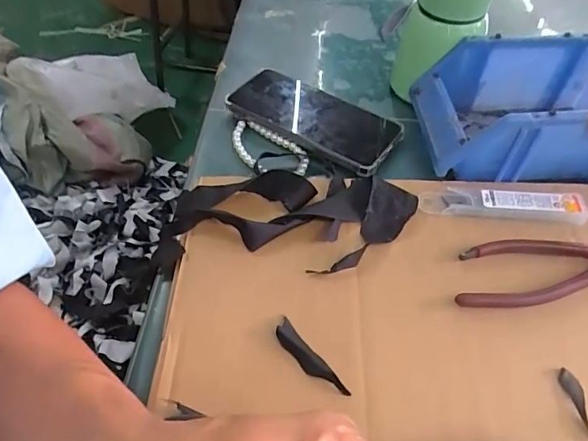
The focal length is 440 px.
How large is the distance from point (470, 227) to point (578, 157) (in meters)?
0.120

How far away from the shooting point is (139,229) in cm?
116.3

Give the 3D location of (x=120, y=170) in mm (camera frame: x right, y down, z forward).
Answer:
(-509, -146, 1301)

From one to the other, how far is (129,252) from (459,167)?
92.6 centimetres

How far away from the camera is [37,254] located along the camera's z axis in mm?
253

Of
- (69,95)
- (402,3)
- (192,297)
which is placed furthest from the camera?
(69,95)

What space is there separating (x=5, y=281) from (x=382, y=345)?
0.743 ft

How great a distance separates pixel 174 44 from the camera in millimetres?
2199

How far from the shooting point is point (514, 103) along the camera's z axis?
18.37 inches

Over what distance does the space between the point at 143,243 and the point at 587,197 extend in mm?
988

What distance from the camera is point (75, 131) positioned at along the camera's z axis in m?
1.247

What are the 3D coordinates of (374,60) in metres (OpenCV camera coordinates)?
(0.097, -0.193, 0.552)

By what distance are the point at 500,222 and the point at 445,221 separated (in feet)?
0.136

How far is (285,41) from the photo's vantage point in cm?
58.1

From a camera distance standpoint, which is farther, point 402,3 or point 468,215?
point 402,3

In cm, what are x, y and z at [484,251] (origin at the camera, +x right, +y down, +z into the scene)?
(13.9, 2.3, 32.8)

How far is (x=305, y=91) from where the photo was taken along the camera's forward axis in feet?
1.507

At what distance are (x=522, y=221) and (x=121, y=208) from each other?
3.728 ft

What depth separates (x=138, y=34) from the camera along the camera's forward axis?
223.1 cm

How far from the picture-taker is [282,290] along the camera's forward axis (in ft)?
1.019

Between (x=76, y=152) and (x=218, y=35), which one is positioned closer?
(x=76, y=152)

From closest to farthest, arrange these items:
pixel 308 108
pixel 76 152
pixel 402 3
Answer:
1. pixel 308 108
2. pixel 402 3
3. pixel 76 152

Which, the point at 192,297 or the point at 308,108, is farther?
the point at 308,108
